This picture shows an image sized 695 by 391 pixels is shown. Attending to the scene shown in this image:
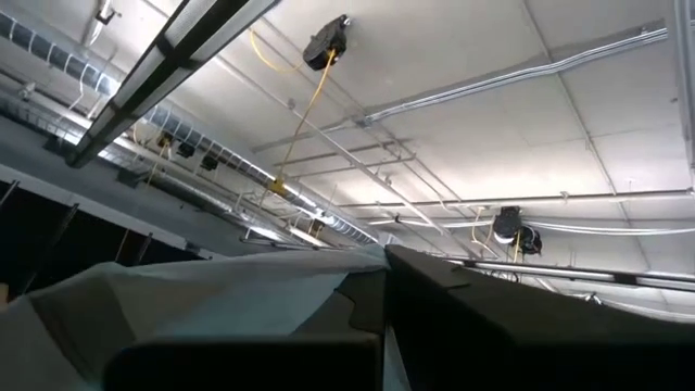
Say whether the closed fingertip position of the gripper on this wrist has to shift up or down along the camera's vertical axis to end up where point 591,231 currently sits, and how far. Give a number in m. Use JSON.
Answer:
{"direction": "down", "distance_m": 0.341}

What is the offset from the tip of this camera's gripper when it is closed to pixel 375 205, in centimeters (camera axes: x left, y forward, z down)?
(-34.3, 468.4, 9.7)

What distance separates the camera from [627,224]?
134.13 inches

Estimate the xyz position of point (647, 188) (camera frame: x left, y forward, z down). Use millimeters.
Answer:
(-2446, 2848, -73)

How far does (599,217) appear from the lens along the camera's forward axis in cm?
343.9

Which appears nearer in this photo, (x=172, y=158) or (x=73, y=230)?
(x=73, y=230)

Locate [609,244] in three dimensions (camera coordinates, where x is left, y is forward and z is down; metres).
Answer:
(-2.798, 3.737, 0.511)

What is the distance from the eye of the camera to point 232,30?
1370 mm

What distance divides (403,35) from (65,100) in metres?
3.717

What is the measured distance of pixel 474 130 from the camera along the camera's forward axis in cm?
285.3

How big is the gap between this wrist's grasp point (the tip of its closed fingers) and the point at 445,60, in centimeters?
246.3

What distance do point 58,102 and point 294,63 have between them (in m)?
2.895

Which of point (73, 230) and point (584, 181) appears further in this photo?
point (73, 230)

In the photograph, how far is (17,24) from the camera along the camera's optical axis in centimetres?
279.3

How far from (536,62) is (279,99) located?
2.077 meters

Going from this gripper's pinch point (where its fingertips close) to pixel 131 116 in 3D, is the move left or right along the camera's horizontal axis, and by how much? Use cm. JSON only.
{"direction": "left", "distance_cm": 160.2}

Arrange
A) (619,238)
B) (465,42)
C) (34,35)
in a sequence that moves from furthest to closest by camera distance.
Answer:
(619,238) → (34,35) → (465,42)

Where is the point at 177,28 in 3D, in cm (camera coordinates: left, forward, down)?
(72.9, 147.9, -71.5)

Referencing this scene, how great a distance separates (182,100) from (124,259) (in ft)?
6.528

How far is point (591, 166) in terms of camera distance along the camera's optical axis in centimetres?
283.6

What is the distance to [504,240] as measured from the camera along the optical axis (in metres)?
3.997

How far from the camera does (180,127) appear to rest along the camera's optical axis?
3.787 m

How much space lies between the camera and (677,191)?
9.153 ft

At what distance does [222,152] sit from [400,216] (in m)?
2.438

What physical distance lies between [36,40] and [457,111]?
3.511 m

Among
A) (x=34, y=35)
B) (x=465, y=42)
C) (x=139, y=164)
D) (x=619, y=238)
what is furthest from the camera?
(x=139, y=164)

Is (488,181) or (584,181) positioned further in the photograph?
(488,181)
